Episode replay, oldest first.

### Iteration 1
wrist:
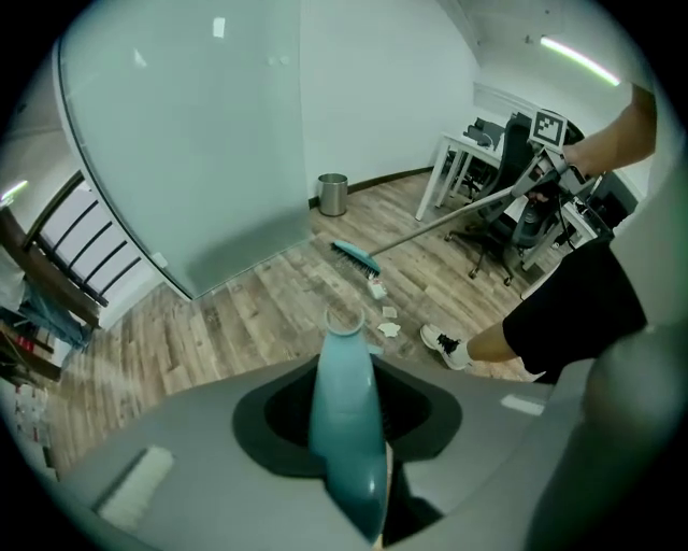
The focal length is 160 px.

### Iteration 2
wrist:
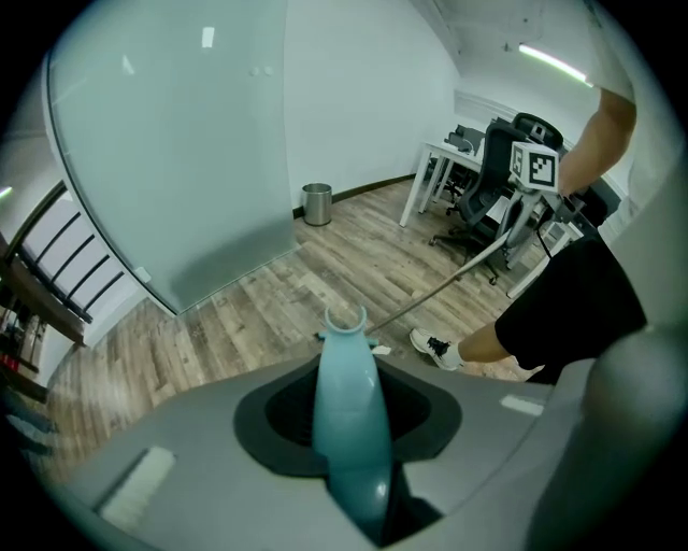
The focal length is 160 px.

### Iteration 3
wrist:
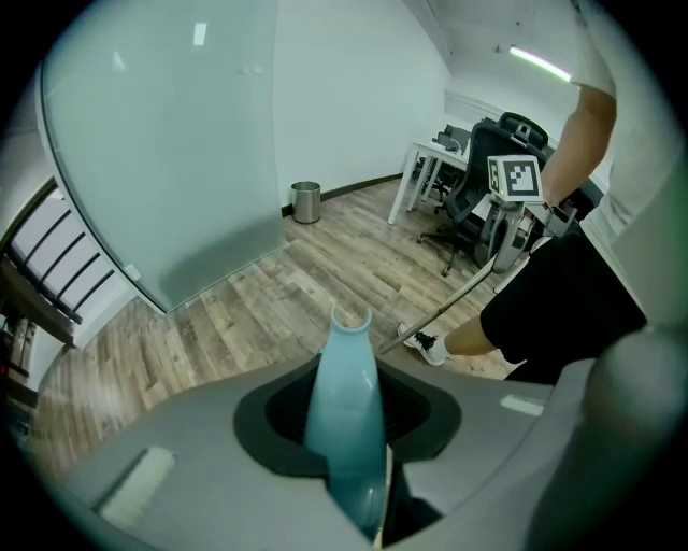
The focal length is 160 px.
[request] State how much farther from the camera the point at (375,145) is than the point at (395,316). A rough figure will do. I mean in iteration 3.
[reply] about 79 cm
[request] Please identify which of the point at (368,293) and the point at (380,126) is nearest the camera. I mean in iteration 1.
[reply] the point at (368,293)
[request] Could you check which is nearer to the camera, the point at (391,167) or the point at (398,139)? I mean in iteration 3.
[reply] the point at (398,139)
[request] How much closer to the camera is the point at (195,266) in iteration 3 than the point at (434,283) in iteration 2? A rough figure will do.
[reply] 34 cm
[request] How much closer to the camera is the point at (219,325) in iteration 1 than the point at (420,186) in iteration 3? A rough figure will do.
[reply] 83 cm
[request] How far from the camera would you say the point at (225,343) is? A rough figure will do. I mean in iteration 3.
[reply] about 63 cm
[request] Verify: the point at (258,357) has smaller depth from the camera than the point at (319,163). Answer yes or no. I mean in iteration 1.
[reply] yes
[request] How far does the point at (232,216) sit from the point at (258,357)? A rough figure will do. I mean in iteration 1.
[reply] about 68 cm
